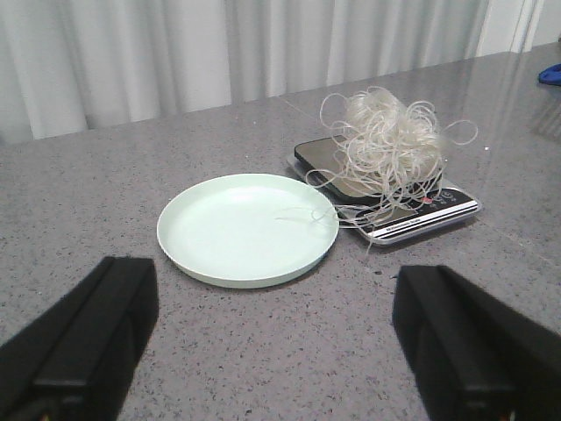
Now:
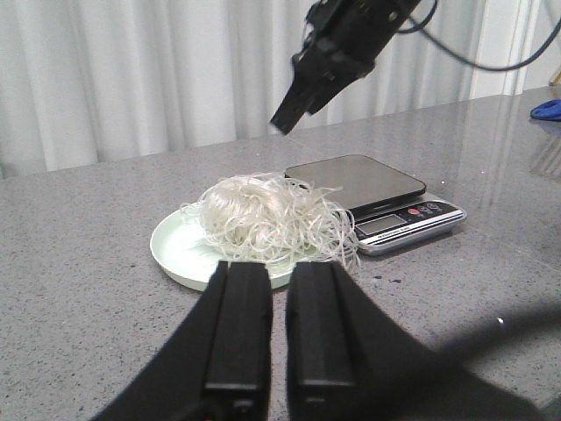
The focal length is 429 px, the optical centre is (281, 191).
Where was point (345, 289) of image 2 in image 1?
on the gripper
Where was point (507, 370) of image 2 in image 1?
hidden
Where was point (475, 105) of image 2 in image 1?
[481, 64]
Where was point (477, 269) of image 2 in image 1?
[478, 265]
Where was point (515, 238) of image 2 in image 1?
[518, 228]
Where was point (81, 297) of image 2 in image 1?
hidden
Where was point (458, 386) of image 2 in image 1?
on the gripper
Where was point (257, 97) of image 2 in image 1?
[253, 57]
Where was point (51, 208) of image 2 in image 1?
[40, 185]
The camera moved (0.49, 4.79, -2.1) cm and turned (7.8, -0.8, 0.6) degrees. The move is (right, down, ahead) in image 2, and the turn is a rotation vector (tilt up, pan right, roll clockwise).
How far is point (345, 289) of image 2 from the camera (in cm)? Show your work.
Match in image 1: it moves with the camera, so can't triangulate
Depth by eye ~ 9.7 cm
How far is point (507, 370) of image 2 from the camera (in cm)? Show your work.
Match in image 1: hidden, so can't triangulate
Depth by eye ~ 30.6 cm
